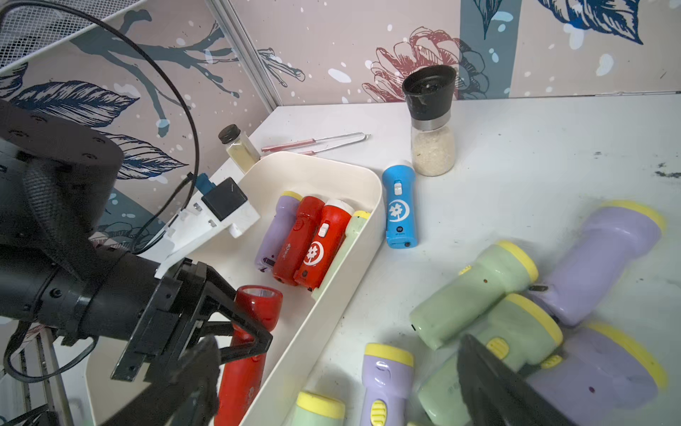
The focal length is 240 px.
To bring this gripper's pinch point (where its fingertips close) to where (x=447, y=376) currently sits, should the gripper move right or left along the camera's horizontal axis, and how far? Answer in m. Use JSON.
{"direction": "right", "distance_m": 0.087}

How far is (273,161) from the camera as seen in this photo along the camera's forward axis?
418 mm

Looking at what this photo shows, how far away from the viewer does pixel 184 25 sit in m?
0.56

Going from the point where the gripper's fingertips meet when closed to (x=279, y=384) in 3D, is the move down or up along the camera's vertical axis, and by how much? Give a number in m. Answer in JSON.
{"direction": "down", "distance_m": 0.091}

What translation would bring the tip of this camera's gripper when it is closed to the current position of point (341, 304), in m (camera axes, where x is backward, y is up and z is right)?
(-0.172, -0.047, 0.002)

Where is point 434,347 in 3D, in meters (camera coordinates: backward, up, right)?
(-0.216, -0.115, 0.087)

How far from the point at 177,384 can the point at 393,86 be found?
59.3 cm

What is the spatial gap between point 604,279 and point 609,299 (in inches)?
1.36

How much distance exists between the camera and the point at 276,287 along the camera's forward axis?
13.49 inches

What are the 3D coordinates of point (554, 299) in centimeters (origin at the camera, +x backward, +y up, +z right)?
(-20.0, -6.9, 18.2)

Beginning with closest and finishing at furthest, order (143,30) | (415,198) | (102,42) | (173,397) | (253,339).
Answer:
(173,397), (253,339), (415,198), (102,42), (143,30)

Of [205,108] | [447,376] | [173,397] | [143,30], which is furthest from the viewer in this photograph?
[205,108]

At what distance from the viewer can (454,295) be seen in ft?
0.74

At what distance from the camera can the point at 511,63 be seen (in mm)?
409

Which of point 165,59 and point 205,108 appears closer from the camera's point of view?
point 165,59

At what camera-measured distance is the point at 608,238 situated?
0.21 meters

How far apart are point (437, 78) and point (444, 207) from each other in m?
0.15

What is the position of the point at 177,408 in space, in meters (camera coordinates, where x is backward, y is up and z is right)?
(-0.072, -0.055, -0.049)

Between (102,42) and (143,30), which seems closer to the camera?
(102,42)

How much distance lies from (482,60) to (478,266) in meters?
0.38

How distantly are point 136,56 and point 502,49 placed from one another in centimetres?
72.0

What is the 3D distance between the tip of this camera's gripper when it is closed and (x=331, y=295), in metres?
0.15

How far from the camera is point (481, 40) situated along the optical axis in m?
0.41

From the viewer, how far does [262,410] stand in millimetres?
200

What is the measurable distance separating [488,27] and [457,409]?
0.50 m

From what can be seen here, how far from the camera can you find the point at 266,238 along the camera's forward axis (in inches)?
13.93

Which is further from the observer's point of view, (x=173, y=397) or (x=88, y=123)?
(x=88, y=123)
